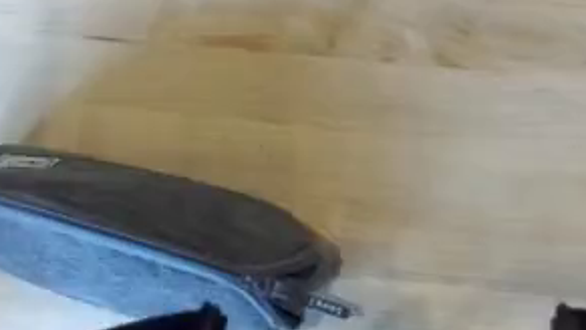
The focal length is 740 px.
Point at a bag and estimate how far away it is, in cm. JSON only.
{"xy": [145, 242], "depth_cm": 38.6}
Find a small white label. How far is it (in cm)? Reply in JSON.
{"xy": [13, 161], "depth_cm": 42.7}
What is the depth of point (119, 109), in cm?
48.9
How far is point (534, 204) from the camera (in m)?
0.457
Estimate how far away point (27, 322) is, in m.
0.483
